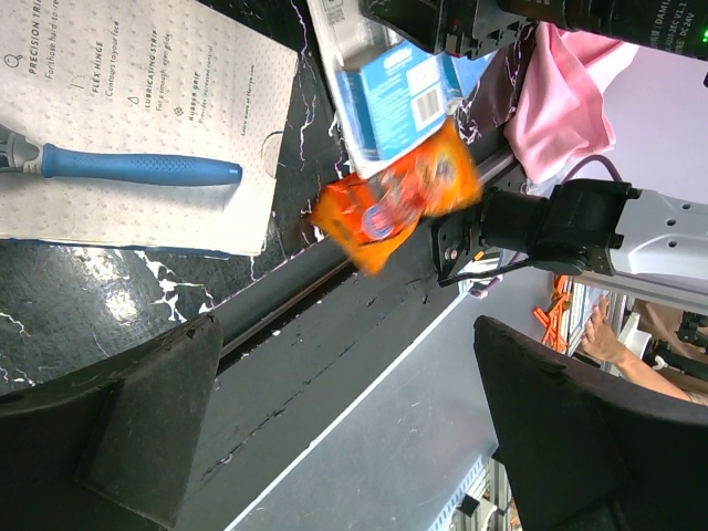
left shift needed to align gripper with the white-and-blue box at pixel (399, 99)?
No.

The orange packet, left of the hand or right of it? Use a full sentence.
To reach the orange packet, the hand has to go right.

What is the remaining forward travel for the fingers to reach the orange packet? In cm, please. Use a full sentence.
Along the tool axis, the orange packet sits beyond the tool tip by 15.9 centimeters.

